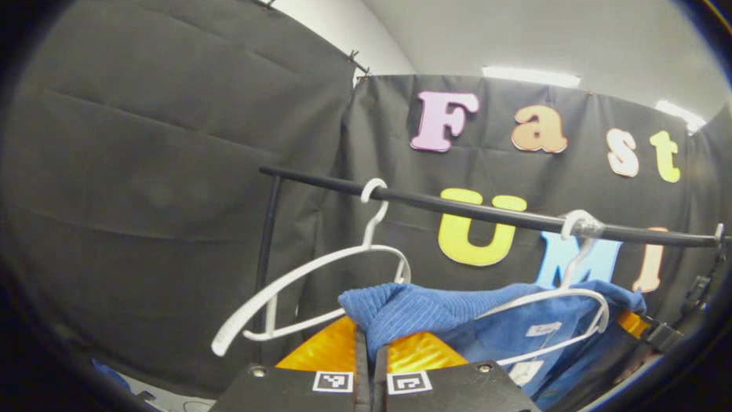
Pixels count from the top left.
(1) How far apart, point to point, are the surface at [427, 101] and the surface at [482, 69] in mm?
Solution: 2338 millimeters
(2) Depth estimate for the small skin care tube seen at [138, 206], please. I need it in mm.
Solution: small skin care tube not found
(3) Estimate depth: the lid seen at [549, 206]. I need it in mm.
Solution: not in this picture
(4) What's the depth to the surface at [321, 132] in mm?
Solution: 1064 millimeters
